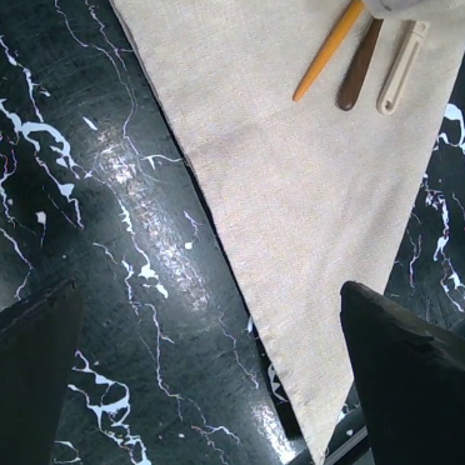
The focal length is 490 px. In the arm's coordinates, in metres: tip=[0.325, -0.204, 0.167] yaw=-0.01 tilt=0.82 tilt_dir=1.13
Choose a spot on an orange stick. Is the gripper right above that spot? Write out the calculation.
Orange stick: at (350, 15)
Going straight down, the gripper lands at: (111, 223)
Gap right in the picture: about 0.157 m
Gap up in the picture: about 0.133 m
Picture right, in the arm's axes = (cos(yaw), sin(yaw)) = (cos(-0.01), sin(-0.01)) = (1.000, -0.010)
Picture up, in the arm's axes = (-sin(yaw), cos(yaw)) = (0.010, 1.000)
Move = gap right * picture right + gap up * picture up = 0.157 * (1.000, -0.010) + 0.133 * (0.010, 1.000) = (0.158, 0.131) m
Goal = tip + move = (0.325, -0.204) + (0.158, 0.131) = (0.483, -0.073) m
Distance to move = sqrt(0.158^2 + 0.131^2) = 0.205 m
Lined up (within 0.02 m)? 0.205 >= 0.02, so no
